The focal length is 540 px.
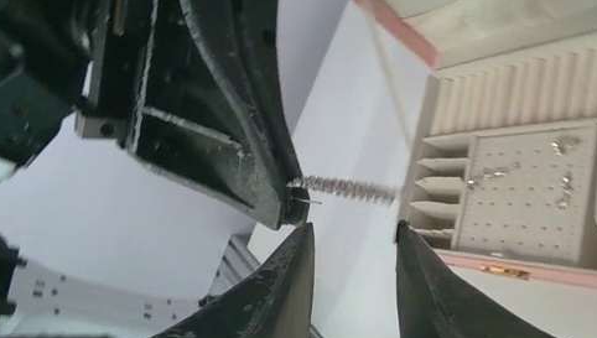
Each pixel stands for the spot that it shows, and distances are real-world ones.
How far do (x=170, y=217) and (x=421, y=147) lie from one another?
0.540m

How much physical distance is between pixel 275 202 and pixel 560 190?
0.782ft

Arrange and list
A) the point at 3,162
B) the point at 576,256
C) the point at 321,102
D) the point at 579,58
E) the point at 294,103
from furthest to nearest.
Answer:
the point at 294,103
the point at 321,102
the point at 579,58
the point at 3,162
the point at 576,256

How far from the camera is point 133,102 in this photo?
23.1 centimetres

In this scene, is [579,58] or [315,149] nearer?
[579,58]

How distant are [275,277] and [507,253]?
302 mm

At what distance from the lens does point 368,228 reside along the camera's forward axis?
630mm

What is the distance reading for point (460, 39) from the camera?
454 mm

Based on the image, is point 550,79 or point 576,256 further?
point 550,79

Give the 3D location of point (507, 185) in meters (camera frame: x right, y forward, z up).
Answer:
(0.155, 0.382, -0.012)

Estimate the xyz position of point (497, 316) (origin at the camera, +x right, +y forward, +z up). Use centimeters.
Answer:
(3.2, 8.4, -2.4)

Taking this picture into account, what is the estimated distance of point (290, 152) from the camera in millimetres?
198

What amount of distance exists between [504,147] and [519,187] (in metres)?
0.038

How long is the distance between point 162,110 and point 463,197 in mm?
268

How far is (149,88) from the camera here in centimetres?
22.2

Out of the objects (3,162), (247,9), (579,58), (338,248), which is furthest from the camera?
(338,248)

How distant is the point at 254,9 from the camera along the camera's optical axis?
22.0 centimetres

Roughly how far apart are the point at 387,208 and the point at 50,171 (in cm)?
49.8

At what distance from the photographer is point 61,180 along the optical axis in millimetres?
817

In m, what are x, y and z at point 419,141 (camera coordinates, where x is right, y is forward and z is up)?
(0.109, 0.473, 0.024)

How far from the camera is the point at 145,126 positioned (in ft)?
0.741

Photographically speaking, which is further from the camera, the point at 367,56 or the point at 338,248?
the point at 367,56

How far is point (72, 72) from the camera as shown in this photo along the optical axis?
0.986 feet
